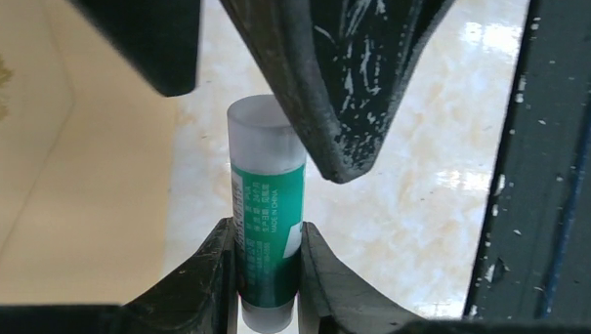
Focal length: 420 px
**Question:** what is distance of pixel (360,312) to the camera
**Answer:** 73 millimeters

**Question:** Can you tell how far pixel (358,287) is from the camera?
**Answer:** 88 millimeters

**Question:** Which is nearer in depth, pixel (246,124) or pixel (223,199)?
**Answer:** Pixel (246,124)

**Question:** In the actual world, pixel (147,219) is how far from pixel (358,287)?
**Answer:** 168 millimeters

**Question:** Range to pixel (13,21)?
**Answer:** 194 millimeters

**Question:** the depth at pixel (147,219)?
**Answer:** 227 millimeters

